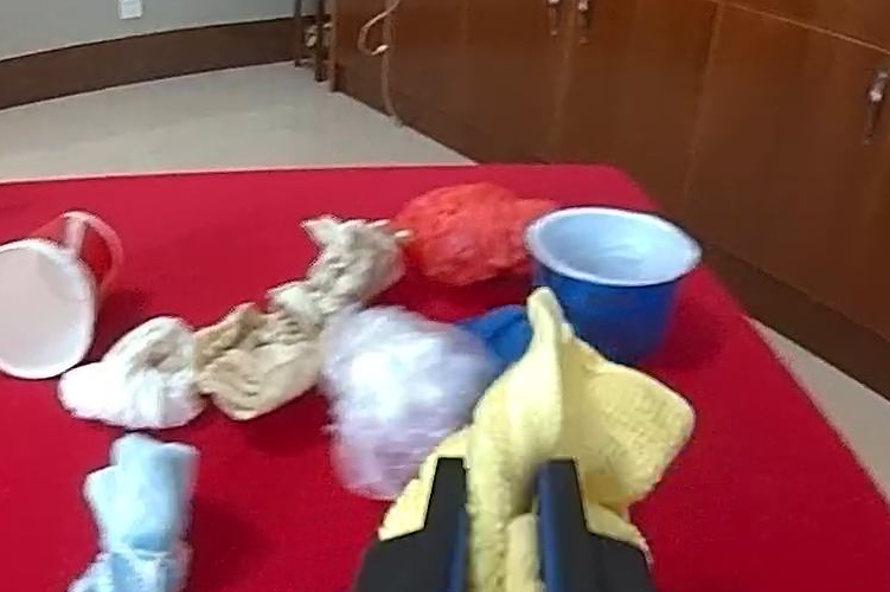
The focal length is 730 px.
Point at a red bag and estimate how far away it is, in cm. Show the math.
Position in the image: (463, 230)
Endpoints: (470, 183), (486, 282)
Size in the image = √((486 - 470)² + (282 - 183)²) = 100 px
True size ≈ 5.9 cm
Depth = focal length · true size / size in the image = 730 · 5.9 / 100 = 43.1 cm
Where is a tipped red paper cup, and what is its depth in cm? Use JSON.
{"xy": [43, 295], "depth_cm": 31.0}
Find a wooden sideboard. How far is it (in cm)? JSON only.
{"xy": [820, 81], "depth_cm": 110.0}
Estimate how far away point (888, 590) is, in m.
0.24
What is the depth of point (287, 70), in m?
2.73
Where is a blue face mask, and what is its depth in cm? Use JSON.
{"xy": [136, 531], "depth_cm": 21.0}
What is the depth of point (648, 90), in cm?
140.6
